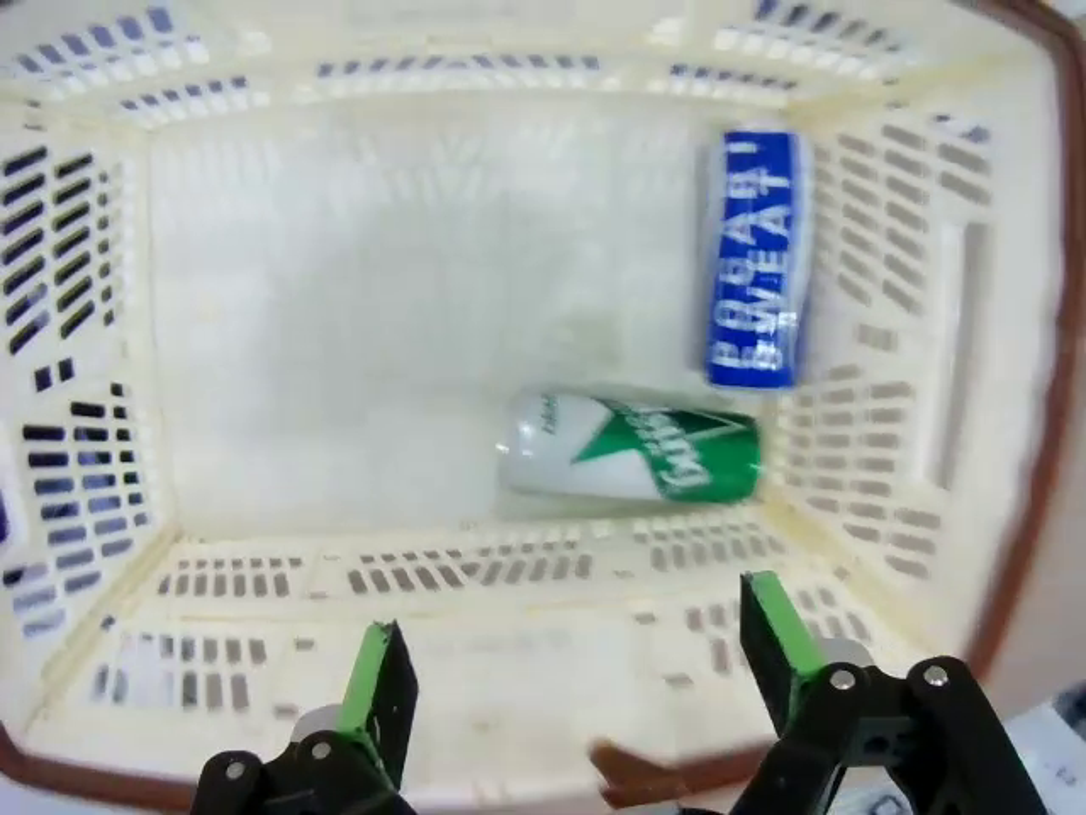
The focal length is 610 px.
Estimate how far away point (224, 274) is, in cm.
28.6
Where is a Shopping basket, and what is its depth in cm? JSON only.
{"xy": [324, 289], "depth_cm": 29.7}
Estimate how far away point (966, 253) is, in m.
0.187
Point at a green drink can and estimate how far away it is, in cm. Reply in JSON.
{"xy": [632, 449], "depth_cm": 29.7}
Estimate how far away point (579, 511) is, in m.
0.348
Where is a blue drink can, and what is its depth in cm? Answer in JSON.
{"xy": [759, 281], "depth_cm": 27.9}
